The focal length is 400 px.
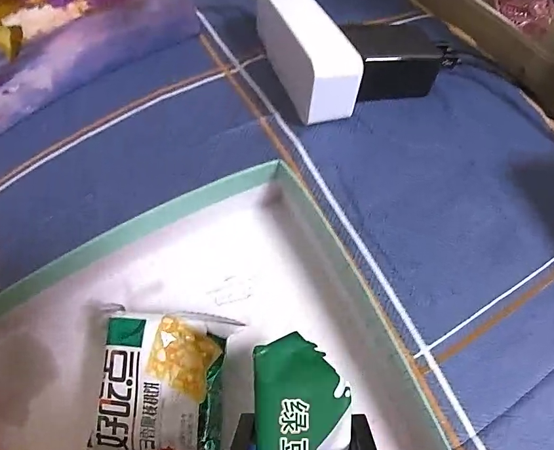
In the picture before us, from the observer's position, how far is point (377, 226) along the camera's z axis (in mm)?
209

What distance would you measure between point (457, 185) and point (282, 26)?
0.145 m

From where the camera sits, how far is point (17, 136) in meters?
0.268

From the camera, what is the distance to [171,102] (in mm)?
264

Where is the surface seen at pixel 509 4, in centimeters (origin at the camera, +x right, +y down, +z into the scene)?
(27.3, -29.5, 39.0)

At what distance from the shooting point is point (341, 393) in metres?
0.099

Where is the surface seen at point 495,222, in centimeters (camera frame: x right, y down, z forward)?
(12.4, -0.7, 20.9)

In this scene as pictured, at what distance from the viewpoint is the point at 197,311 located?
0.615ft

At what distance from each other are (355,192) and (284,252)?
54 mm

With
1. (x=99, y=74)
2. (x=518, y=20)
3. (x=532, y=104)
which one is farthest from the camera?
(x=518, y=20)

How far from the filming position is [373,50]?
227 millimetres

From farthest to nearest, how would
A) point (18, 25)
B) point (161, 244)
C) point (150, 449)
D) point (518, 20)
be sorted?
point (518, 20)
point (18, 25)
point (161, 244)
point (150, 449)

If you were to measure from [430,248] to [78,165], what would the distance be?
221mm

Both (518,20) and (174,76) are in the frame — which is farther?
(518,20)

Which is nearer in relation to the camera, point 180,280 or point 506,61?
point 180,280

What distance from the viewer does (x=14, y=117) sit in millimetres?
271

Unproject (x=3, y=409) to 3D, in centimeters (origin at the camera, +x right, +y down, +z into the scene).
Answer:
(-15.2, 8.9, 16.5)

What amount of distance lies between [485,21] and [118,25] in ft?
1.069

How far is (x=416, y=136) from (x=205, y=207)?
138 millimetres

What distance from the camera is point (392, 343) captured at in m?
0.150

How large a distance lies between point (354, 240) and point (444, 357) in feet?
0.243

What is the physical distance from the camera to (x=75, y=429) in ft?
0.526

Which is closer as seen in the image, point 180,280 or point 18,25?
point 180,280
